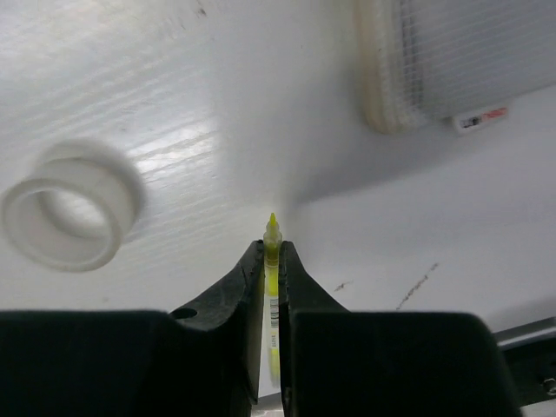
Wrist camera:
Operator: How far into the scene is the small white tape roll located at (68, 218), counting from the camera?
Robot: about 6.4 inches
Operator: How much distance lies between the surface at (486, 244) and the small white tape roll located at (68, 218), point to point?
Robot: about 8.7 inches
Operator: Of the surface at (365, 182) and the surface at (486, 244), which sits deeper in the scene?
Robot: the surface at (486, 244)
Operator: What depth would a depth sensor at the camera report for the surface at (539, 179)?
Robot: about 6.7 inches
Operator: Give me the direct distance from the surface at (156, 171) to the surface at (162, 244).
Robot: about 1.6 inches
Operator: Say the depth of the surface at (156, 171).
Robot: about 6.0 inches
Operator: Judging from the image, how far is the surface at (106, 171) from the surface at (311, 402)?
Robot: about 5.9 inches
